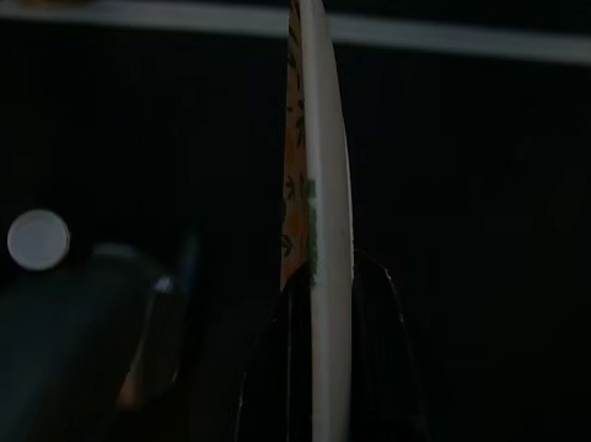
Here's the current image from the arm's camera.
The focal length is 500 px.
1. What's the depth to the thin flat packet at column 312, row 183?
approximately 7.6 centimeters
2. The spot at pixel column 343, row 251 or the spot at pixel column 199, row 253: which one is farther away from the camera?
the spot at pixel column 199, row 253
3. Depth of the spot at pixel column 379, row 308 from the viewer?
approximately 7.7 centimeters
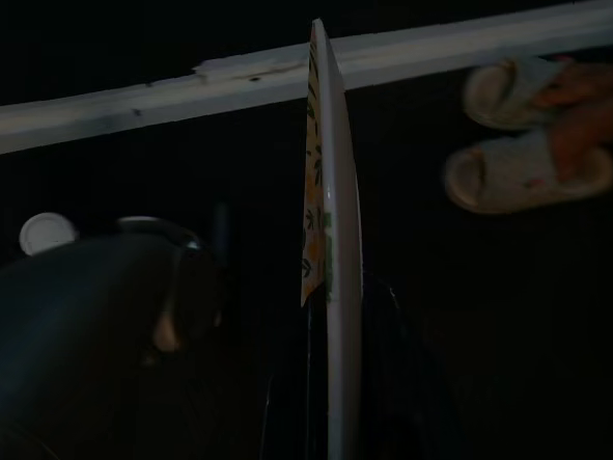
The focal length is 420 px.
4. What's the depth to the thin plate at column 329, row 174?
approximately 7.9 centimeters
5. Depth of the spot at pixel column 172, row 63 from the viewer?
approximately 59.1 centimeters
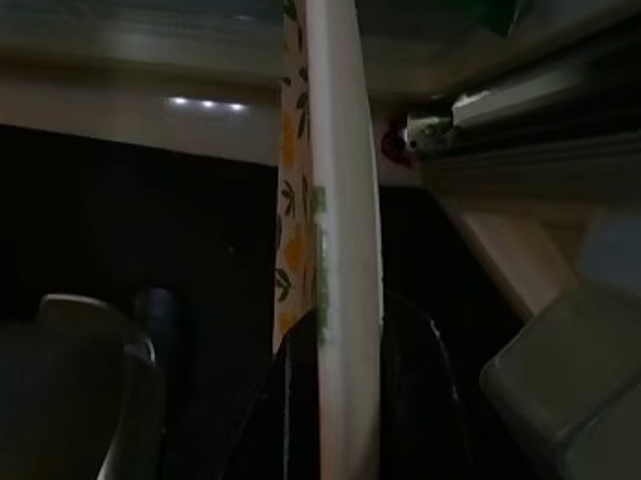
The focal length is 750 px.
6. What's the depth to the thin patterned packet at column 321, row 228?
approximately 7.9 centimeters
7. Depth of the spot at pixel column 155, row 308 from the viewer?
approximately 73.9 centimeters
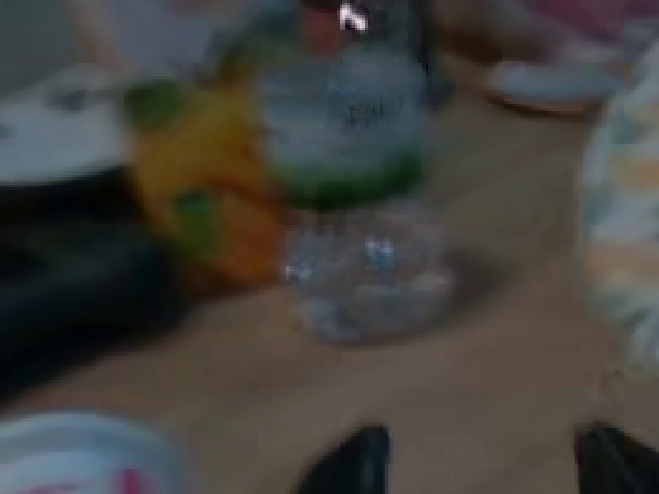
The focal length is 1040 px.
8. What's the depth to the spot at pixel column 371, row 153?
approximately 34.8 centimeters
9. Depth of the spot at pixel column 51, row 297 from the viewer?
approximately 37.6 centimeters
